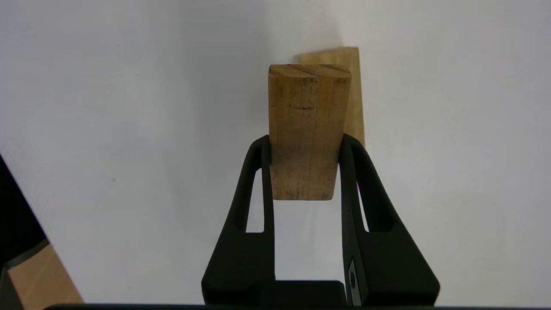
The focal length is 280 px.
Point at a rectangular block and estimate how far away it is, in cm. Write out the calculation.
Location: (307, 128)
Edge pixels: (269, 132), (342, 132)
Apparent size = 342 - 269 = 73 px
Actual size ≈ 3.2 cm
Depth = focal length * actual size / apparent size = 280 * 3.2 / 73 = 12.3 cm
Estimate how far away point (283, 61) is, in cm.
20.4
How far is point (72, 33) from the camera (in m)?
0.19
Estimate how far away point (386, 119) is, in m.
0.23
